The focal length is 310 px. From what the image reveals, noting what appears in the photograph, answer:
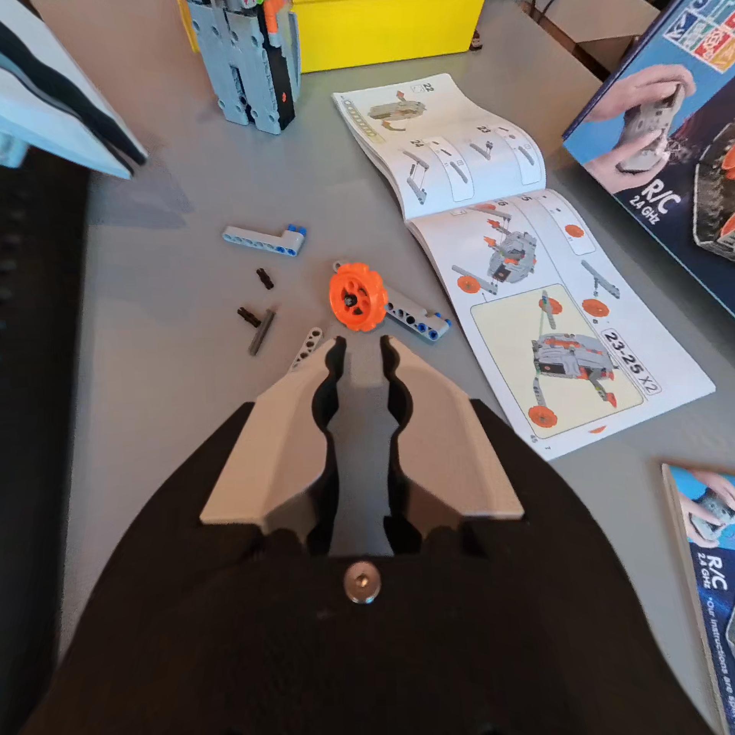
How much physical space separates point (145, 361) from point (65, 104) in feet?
0.463

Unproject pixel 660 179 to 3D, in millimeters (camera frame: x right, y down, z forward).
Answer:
(188, -120, 197)

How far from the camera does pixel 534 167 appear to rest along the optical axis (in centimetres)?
24.4

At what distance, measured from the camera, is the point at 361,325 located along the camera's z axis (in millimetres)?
185

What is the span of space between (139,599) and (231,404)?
130mm

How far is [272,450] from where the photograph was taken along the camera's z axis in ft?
0.258

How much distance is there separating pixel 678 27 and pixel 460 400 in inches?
10.94

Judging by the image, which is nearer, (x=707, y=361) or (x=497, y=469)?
(x=497, y=469)

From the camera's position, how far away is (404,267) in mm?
218

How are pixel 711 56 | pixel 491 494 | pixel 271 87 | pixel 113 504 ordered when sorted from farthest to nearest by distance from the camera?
pixel 271 87, pixel 711 56, pixel 113 504, pixel 491 494

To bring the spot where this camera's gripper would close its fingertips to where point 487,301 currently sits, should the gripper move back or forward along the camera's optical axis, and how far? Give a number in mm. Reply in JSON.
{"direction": "forward", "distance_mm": 48}

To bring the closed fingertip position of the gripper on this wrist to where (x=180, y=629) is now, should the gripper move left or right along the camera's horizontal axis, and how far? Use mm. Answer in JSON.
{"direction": "left", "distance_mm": 26}

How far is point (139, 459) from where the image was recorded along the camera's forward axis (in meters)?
0.161

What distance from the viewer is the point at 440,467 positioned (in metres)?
0.074

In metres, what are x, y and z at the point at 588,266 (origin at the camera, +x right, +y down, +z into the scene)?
(0.155, -0.071, 0.216)

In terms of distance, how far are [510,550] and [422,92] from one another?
15.53 inches

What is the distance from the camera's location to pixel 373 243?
0.742 feet

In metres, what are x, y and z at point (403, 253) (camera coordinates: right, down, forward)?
(0.026, -0.082, 0.223)

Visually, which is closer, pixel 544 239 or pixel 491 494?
pixel 491 494

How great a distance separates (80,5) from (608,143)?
1.957 ft

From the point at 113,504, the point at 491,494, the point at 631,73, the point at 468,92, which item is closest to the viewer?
the point at 491,494

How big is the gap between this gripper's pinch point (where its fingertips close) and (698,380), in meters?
0.204

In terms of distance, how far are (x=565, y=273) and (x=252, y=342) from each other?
0.702ft

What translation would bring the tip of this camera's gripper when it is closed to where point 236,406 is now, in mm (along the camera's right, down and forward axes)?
(-73, 35, 21)

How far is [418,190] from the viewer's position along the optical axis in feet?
0.749

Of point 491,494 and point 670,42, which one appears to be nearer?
point 491,494

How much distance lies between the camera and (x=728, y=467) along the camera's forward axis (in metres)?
0.166
